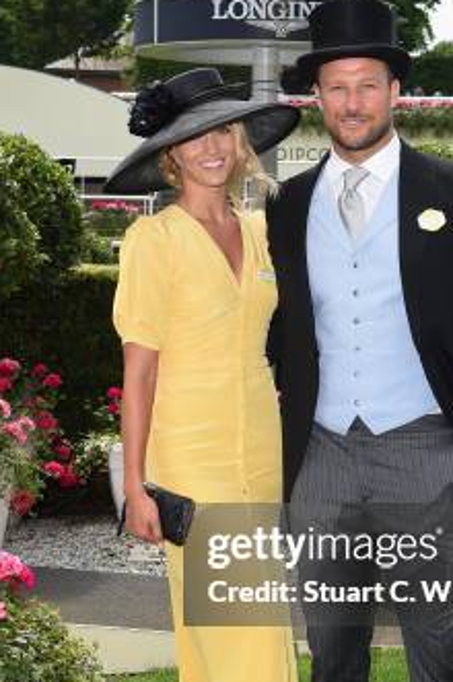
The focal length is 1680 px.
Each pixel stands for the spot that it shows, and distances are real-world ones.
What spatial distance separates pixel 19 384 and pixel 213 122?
6.55 meters

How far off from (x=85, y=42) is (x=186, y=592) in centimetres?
5824

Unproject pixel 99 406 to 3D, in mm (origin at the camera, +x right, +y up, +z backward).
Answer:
(-836, -435, -11116)

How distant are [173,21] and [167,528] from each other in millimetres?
7054

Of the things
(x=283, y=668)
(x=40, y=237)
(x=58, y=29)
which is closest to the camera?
(x=283, y=668)

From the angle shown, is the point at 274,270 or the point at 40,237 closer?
the point at 274,270

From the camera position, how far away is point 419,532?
14.6 feet

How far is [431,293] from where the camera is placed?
173 inches

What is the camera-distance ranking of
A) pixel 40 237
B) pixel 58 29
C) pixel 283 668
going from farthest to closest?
pixel 58 29, pixel 40 237, pixel 283 668

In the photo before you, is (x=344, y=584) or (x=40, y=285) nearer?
(x=344, y=584)

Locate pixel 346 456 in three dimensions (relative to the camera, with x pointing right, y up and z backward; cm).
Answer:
(32, -31, -449)

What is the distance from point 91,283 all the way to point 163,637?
148 inches

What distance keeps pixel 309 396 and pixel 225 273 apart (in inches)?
15.8

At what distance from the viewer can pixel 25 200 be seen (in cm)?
1026

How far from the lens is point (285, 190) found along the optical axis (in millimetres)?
4665

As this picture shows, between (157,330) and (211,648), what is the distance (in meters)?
0.84

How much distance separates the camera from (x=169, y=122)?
4626 millimetres

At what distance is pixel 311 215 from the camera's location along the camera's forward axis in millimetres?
4615

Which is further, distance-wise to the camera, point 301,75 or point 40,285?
point 40,285

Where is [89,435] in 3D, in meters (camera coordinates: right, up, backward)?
(-0.89, -0.62, -11.01)

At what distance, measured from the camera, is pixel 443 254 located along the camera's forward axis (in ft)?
14.5

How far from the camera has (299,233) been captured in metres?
4.55

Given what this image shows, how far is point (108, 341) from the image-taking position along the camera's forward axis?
435 inches
